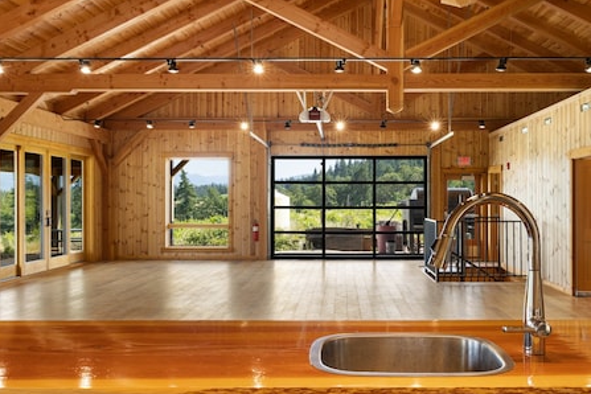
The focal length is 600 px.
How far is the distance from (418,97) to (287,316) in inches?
330

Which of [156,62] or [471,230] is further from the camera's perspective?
[471,230]

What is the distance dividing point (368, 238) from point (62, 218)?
6471 millimetres

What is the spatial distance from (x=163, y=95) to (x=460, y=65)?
6.55m

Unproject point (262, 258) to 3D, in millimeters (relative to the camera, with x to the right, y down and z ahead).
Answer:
(-736, 1383, 13326)

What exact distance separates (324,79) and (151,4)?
105 inches

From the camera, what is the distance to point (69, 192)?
39.8 ft

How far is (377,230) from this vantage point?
44.2 feet

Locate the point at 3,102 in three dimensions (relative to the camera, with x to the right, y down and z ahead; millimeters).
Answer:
(-4583, -1475, 9606)

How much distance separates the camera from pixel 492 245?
1271 cm

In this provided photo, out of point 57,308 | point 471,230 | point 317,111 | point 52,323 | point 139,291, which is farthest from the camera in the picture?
point 471,230

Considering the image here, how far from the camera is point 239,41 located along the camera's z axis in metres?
11.9

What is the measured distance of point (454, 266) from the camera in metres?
11.3

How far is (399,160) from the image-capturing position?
1363 centimetres

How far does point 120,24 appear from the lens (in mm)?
8279

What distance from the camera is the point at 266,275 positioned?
1038 cm

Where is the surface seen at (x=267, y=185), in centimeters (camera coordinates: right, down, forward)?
(-62, -25, 1347)

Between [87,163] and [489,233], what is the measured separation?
8853 millimetres

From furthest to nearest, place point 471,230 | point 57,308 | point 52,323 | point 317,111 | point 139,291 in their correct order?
point 471,230
point 317,111
point 139,291
point 57,308
point 52,323

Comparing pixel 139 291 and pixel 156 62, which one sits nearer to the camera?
pixel 139 291

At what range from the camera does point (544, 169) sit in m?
9.63

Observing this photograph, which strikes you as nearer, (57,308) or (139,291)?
(57,308)

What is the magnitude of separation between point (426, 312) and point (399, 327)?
468 cm
